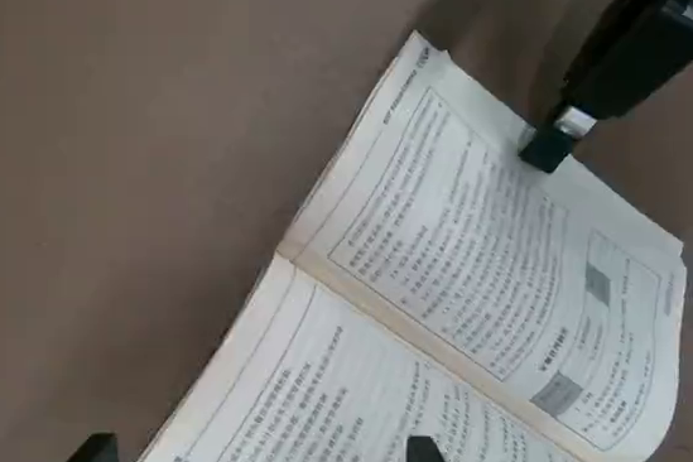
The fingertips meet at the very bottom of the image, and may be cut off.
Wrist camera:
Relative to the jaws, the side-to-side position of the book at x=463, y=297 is 95 mm to the right.
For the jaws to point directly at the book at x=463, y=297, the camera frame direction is up.
